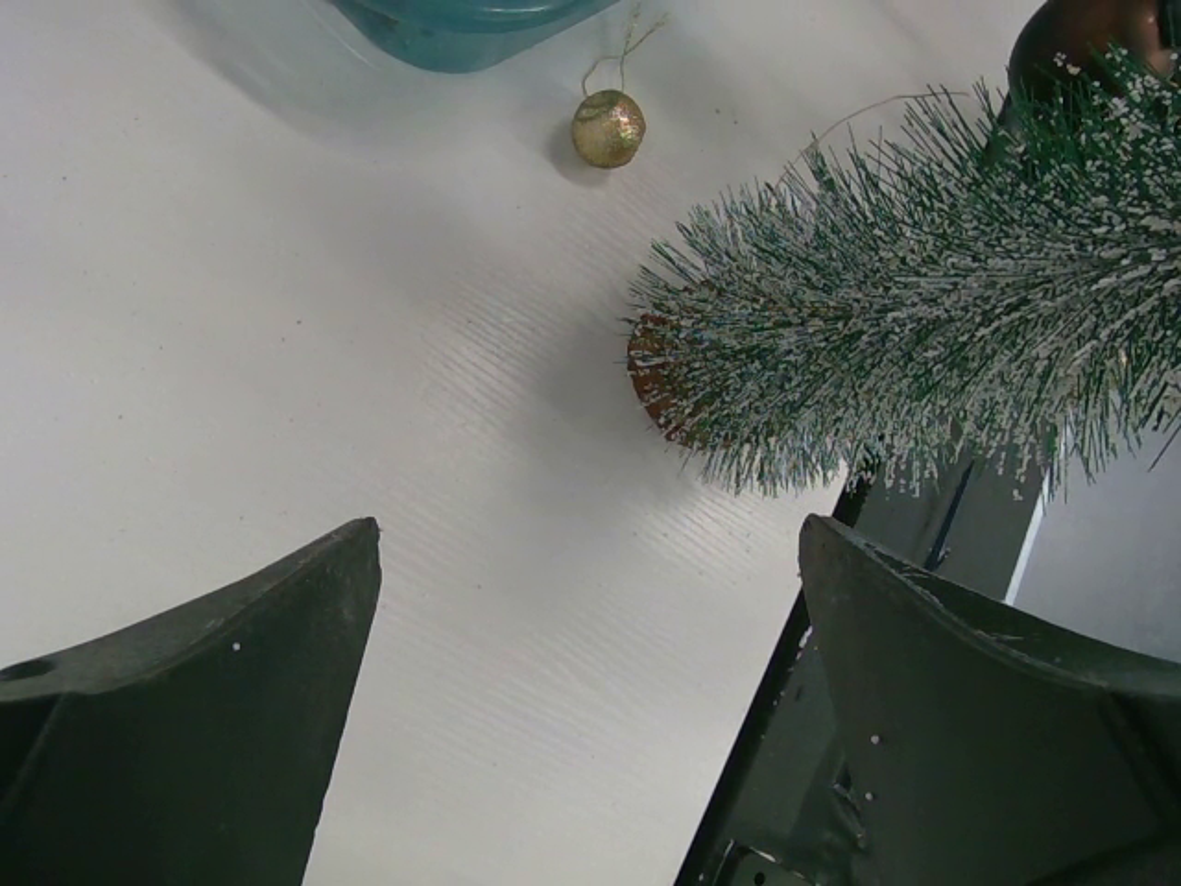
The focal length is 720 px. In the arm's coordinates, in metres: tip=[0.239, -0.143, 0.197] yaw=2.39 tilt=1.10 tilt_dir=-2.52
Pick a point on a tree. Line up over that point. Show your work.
Tree: pixel (966, 285)
Going straight down, the gripper lands at: (446, 562)
Error right in the image ≈ 0.109 m
Error up in the image ≈ 0.069 m
Image right, in the arm's axes = (cos(yaw), sin(yaw)) = (cos(2.39), sin(2.39)) = (-0.731, 0.683)
Image up, in the arm's axes = (-sin(yaw), cos(yaw)) = (-0.683, -0.731)
Move = error right × image right + error up × image up = 0.109 × (-0.731, 0.683) + 0.069 × (-0.683, -0.731) = (-0.127, 0.024) m
Goal = tip + move = (0.239, -0.143) + (-0.127, 0.024) = (0.112, -0.119) m
Distance to move = √((-0.127)² + 0.024²) = 0.129 m
Lined up before moving (within 0.02 m)? 0.129 ≥ 0.02, so no
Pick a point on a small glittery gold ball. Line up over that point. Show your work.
Small glittery gold ball: pixel (609, 128)
Going straight down, the gripper lands at: (446, 562)
Error right in the image ≈ 0.068 m
Error up in the image ≈ 0.211 m
Image right, in the arm's axes = (cos(yaw), sin(yaw)) = (cos(2.39), sin(2.39)) = (-0.731, 0.683)
Image up, in the arm's axes = (-sin(yaw), cos(yaw)) = (-0.683, -0.731)
Move = error right × image right + error up × image up = 0.068 × (-0.731, 0.683) + 0.211 × (-0.683, -0.731) = (-0.194, -0.108) m
Goal = tip + move = (0.239, -0.143) + (-0.194, -0.108) = (0.045, -0.251) m
Distance to move = √((-0.194)² + (-0.108)²) = 0.222 m
Lined up before moving (within 0.02 m)? 0.222 ≥ 0.02, so no
